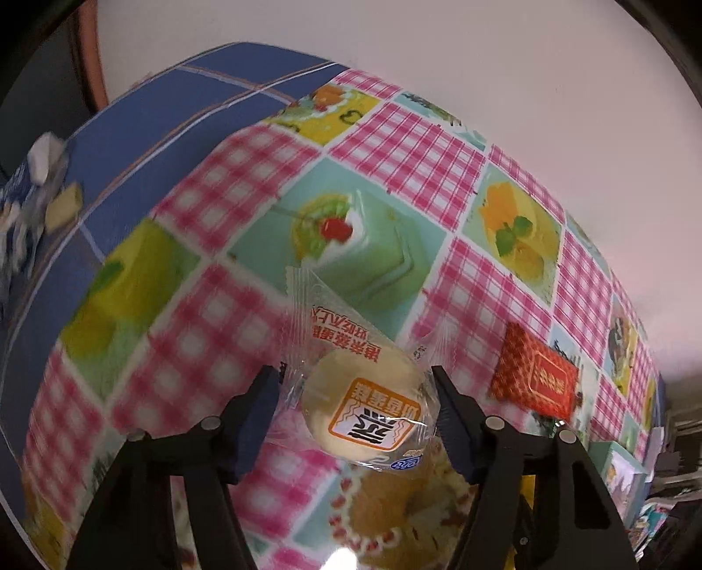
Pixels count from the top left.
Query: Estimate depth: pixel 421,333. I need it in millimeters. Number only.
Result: 164
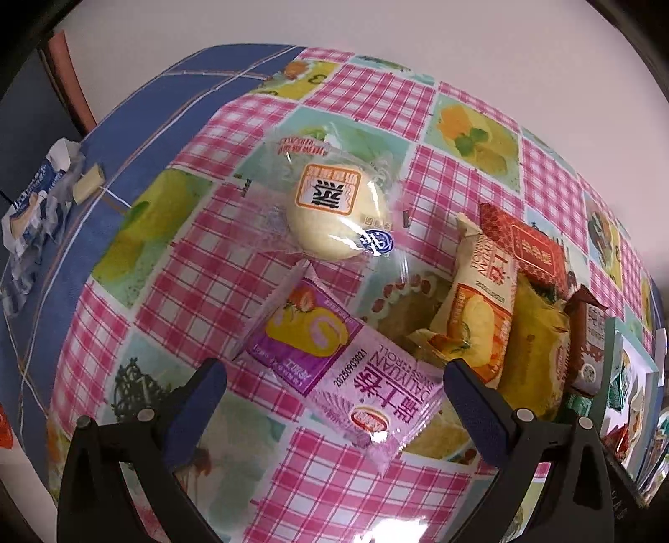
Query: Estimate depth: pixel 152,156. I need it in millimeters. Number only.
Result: 179
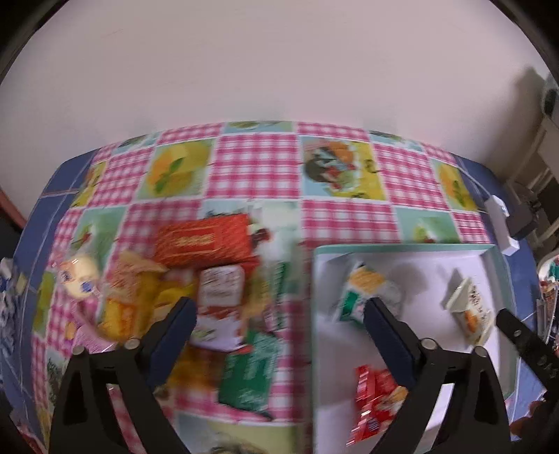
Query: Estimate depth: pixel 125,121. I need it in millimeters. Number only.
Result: 307
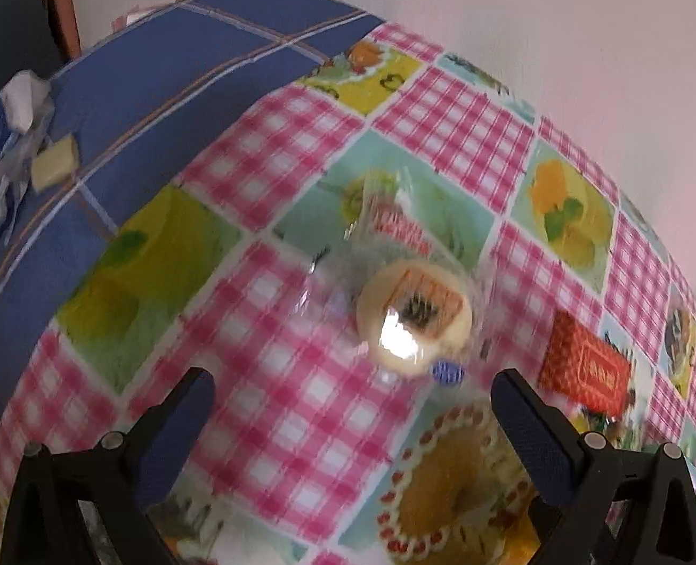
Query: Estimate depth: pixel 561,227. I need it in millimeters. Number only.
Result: 233
